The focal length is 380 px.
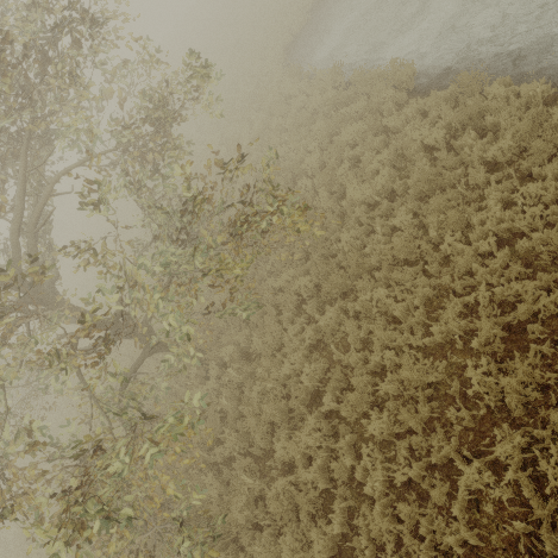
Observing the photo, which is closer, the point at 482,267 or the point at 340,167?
the point at 482,267

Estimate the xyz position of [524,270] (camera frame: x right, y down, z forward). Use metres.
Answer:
(3.81, -0.15, 6.35)

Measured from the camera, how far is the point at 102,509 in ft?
14.4

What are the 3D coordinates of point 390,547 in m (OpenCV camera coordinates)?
(1.59, 3.90, 5.84)

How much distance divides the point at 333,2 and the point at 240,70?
221 inches

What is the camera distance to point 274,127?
543 inches

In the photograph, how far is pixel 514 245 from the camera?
6881mm

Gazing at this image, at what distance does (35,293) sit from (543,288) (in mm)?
9245

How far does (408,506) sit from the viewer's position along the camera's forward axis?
18.6ft

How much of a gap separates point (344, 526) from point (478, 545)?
6.58 ft

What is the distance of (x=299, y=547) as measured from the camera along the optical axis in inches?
255

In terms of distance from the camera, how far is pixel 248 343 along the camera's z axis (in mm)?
10223

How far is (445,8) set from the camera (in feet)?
37.5

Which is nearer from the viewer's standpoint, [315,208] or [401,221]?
[401,221]

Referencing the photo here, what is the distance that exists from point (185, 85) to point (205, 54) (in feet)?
73.7

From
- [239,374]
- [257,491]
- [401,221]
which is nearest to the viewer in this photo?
[257,491]

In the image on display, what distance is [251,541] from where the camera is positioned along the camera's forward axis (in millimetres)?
7454

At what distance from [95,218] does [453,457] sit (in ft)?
94.9

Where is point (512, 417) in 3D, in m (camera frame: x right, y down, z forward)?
(3.30, 1.96, 5.85)

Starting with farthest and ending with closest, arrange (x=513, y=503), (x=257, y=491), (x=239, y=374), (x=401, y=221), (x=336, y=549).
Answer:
(x=239, y=374) → (x=401, y=221) → (x=257, y=491) → (x=336, y=549) → (x=513, y=503)

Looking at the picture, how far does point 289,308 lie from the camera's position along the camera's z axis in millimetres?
9613
